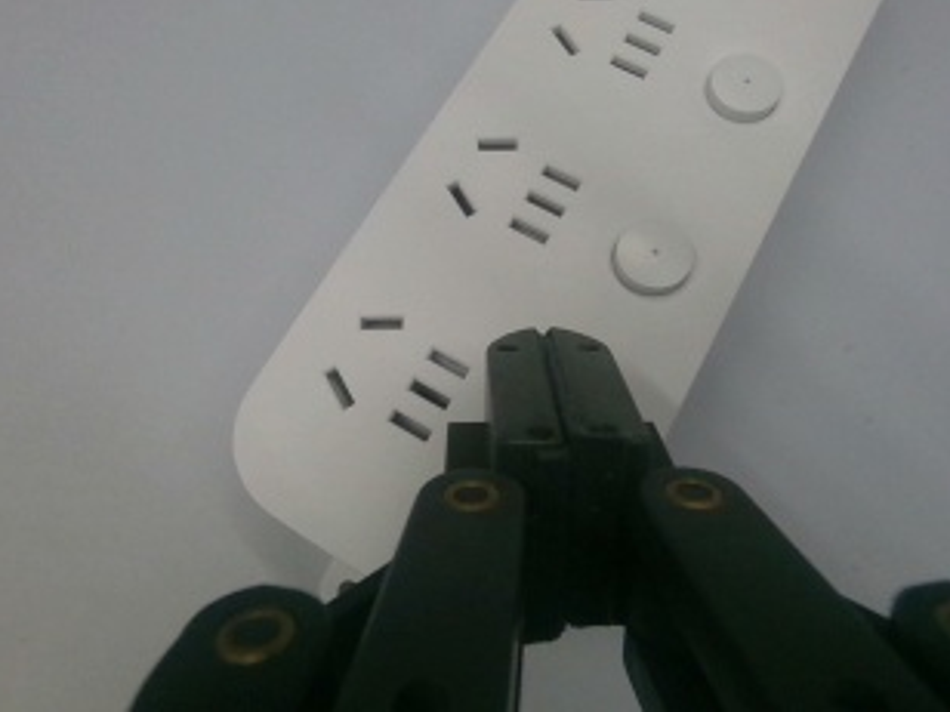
What is the position of the white power strip expressed in the camera frame? Axes: x right, y down, z forward. Answer in mm. (19, -24, 125)
Estimate the offset from the camera to the round button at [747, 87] in mm, expressed along x right, y down, z forward. (54, -50, 130)
